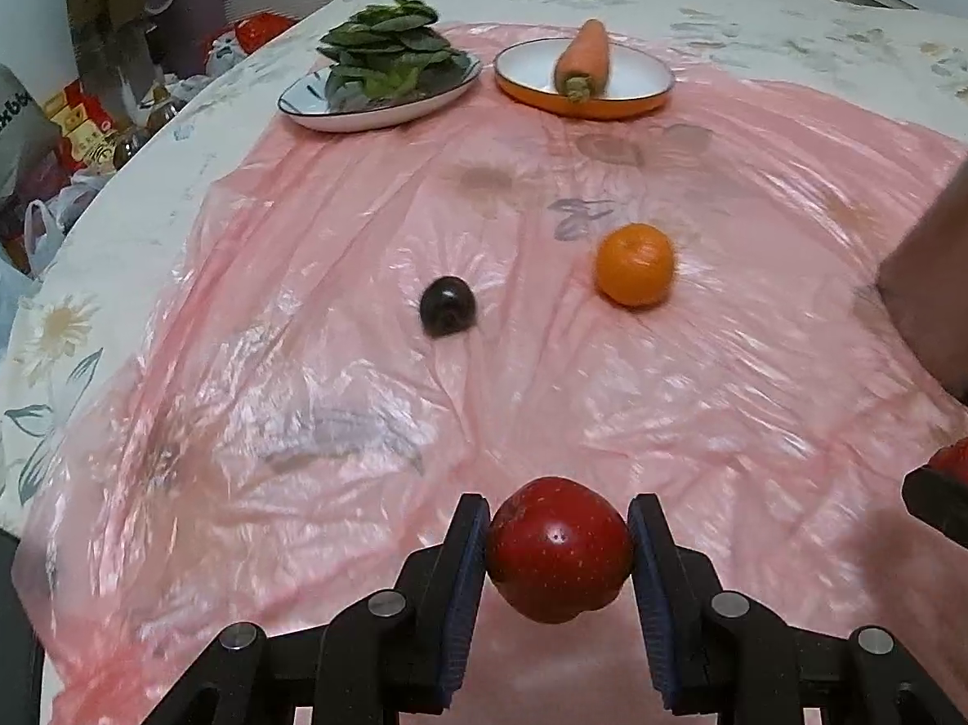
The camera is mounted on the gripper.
- With pixel rows counted downward from the top edge, which has the smaller row number, the carrot or the dark plum?
- The carrot
- Looking from the camera, on which side of the orange at 634,264 would you fail to find the dark plum, right or left?
- Right
- Imagine walking toward the camera from a point far beyond both objects along its line of sight. Which would you reach second, the carrot or the orange at 634,264?
- The orange
- Working up from the photo's lower edge, would the red apple be met later than the dark plum?
- No
- If they were exactly equal in size, which would fill more of the frame: the red apple or the dark plum?
- The red apple
- To crop away whatever lies beyond the orange at 634,264, on the side opposite the dark plum, which edge of the image would you trim, left or right?
- Right
